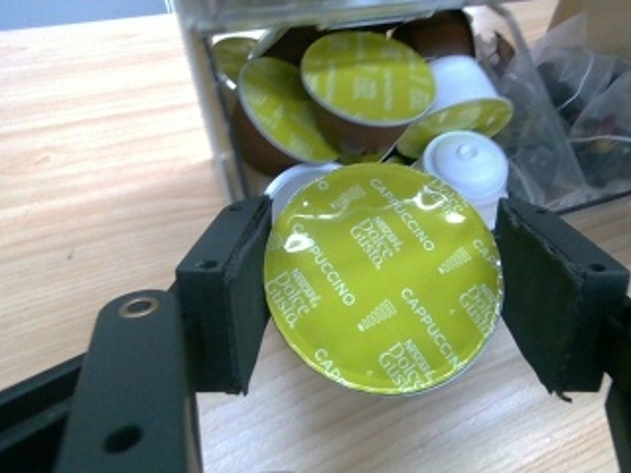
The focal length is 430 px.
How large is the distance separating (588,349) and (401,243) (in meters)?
0.04

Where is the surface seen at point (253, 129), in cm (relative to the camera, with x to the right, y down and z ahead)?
(-2.3, -4.1, 16.8)

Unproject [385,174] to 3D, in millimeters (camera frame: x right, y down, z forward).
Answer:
(15, -13, 90)

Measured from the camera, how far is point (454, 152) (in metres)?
0.18

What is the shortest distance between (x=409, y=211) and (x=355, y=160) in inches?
3.79

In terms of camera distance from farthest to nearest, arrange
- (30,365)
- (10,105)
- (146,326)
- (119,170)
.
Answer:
(10,105)
(119,170)
(30,365)
(146,326)

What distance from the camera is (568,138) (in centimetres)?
19.4

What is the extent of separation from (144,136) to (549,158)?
0.842 feet

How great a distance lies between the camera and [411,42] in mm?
186

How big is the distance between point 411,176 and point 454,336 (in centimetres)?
3.4

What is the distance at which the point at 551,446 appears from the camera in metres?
0.17

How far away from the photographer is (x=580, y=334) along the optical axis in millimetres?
68

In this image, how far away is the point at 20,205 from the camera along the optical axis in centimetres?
26.6

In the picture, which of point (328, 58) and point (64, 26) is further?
point (64, 26)

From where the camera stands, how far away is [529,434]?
0.573 ft

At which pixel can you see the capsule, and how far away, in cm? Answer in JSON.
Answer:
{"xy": [385, 276], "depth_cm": 8.3}

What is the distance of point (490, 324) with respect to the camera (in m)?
0.08

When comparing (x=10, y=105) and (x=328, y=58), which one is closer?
(x=328, y=58)
